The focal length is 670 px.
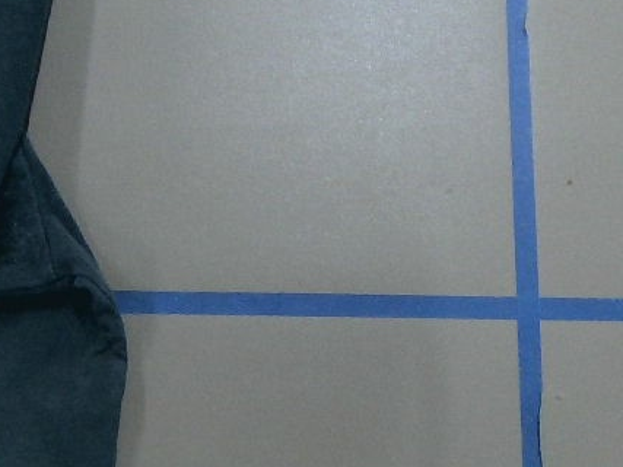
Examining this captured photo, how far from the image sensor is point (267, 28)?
0.32m

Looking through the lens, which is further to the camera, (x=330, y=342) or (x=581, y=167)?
(x=581, y=167)

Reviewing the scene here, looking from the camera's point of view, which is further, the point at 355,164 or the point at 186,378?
the point at 355,164

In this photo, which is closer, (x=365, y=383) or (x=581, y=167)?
(x=365, y=383)

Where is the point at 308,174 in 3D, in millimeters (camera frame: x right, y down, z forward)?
(-1, -26, 301)

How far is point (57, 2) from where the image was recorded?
314 millimetres

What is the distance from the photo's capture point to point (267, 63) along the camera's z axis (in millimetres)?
311

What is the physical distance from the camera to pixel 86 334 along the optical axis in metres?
0.28

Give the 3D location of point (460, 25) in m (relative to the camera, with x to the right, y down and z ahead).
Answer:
(0.069, -0.096, 0.321)

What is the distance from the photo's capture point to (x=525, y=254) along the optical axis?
0.30m

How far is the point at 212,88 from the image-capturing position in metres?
0.31

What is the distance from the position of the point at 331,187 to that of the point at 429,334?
0.252 feet

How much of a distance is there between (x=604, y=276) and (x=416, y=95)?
0.12 meters

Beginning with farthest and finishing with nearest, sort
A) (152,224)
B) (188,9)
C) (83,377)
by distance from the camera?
(188,9), (152,224), (83,377)

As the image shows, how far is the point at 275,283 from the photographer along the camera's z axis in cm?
28.9

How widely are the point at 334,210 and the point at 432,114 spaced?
0.209 feet

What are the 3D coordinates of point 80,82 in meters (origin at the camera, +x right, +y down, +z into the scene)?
(-0.104, -0.068, 0.305)

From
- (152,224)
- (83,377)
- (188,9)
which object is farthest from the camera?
(188,9)

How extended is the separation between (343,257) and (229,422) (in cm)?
8.5

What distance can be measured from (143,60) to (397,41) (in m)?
0.12

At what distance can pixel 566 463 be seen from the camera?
281mm

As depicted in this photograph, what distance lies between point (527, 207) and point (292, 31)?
133mm

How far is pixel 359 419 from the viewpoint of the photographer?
279mm
